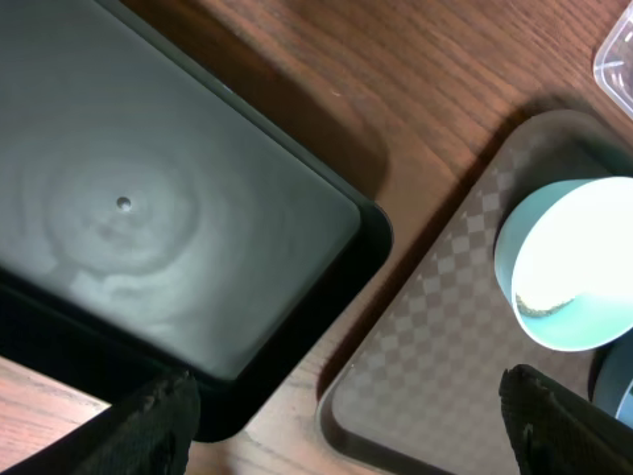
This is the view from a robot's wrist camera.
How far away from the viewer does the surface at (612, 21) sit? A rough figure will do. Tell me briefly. That's 0.26 m.
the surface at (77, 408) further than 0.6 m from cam No
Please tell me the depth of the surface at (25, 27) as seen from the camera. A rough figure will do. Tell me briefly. Looks like 0.23 m.
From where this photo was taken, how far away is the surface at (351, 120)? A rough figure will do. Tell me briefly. Somewhere near 0.26 m.
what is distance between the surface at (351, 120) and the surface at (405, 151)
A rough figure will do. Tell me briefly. roughly 0.04 m
